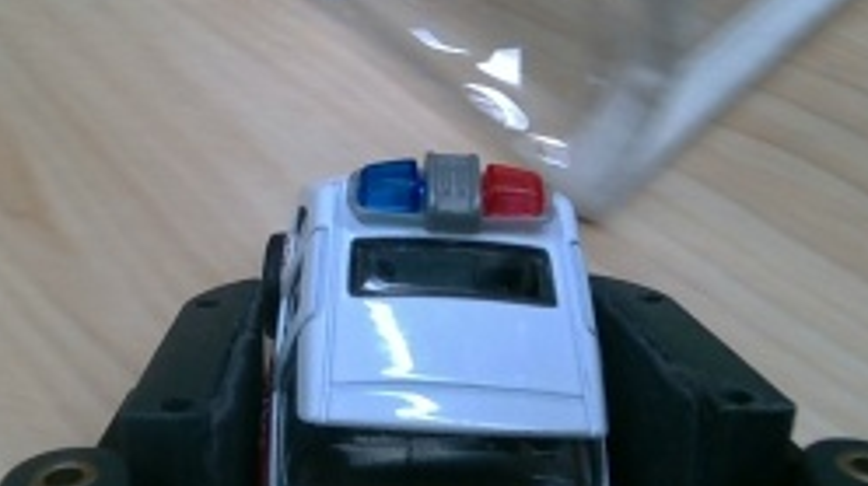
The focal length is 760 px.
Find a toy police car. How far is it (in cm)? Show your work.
Pixel: (435, 428)
Edge pixels: (274, 386), (600, 386)
Size in pixels = 600 − 274 = 326 px
True size ≈ 3.3 cm
Distance from the camera = focal length × true size ÷ size in pixels = 760 × 3.3 ÷ 326 = 7.7 cm
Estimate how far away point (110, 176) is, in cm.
14.0
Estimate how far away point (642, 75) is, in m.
0.157
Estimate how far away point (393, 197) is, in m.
0.088
